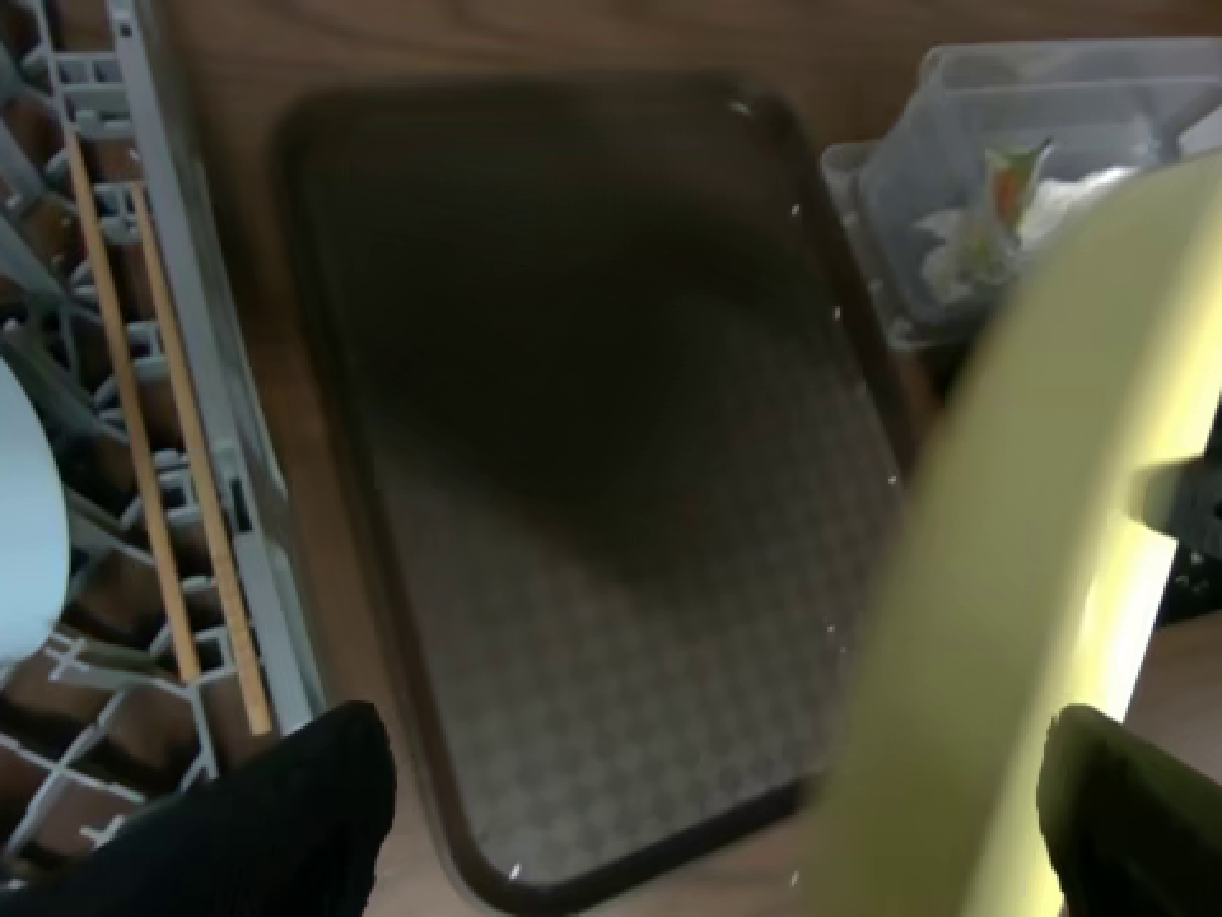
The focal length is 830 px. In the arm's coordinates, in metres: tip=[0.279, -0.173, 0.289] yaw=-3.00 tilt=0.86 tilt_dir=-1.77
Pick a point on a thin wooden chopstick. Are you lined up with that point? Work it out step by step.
Thin wooden chopstick: pixel (75, 151)
Where the gripper would land, going straight down: (453, 744)
Gap right in the picture: about -0.183 m
Gap up in the picture: about 0.236 m
Picture right, in the arm's axes = (cos(yaw), sin(yaw)) = (cos(-3.00), sin(-3.00)) = (-0.990, -0.141)
Picture up, in the arm's axes = (-sin(yaw), cos(yaw)) = (0.141, -0.990)
Move = gap right * picture right + gap up * picture up = -0.183 * (-0.990, -0.141) + 0.236 * (0.141, -0.990) = (0.214, -0.208) m
Goal = tip + move = (0.279, -0.173) + (0.214, -0.208) = (0.493, -0.381) m
Distance to move = sqrt(0.214^2 + (-0.208)^2) = 0.298 m
Lined up (within 0.02 m)? 0.298 >= 0.02, so no
